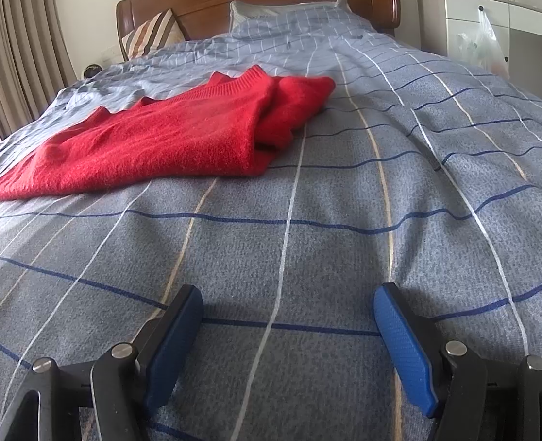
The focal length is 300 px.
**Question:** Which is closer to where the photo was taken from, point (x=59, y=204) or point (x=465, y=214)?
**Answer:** Point (x=465, y=214)

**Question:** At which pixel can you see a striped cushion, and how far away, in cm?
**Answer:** (x=152, y=34), 145 centimetres

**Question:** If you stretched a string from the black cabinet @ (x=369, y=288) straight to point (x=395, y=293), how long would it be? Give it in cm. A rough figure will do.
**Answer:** I can't find the black cabinet in this picture.

